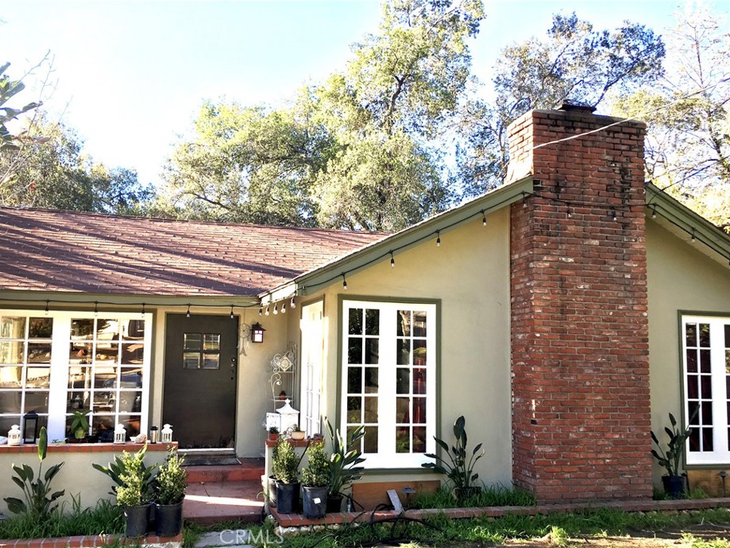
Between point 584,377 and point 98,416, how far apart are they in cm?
586

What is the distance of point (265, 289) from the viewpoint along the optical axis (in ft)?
28.4

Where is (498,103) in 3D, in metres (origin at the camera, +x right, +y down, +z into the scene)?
(5.05, -6.44, 26.00)

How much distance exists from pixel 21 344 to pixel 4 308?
48 cm

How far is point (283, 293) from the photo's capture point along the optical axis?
7201 millimetres

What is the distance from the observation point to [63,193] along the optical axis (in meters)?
24.8

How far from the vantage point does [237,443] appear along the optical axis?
30.7 ft

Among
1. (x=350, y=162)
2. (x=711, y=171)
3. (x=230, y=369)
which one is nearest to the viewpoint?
(x=230, y=369)

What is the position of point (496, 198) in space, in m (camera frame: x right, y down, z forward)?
(1.47, -0.85, 7.70)

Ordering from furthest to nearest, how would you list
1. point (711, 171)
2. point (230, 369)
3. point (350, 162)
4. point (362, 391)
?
point (350, 162)
point (711, 171)
point (230, 369)
point (362, 391)

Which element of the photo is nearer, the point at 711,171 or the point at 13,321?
the point at 13,321

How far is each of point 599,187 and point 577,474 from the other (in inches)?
128

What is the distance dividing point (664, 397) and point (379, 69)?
58.5 ft

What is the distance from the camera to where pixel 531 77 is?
26229 millimetres

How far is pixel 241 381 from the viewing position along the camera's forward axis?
9525 mm

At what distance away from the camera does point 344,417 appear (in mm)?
7387

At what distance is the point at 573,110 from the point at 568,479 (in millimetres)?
4210

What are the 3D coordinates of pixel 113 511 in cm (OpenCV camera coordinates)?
(-238, 223, 639)

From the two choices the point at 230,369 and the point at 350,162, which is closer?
the point at 230,369

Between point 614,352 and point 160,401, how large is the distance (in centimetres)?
576

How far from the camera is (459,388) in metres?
7.85

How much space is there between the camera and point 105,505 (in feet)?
21.2
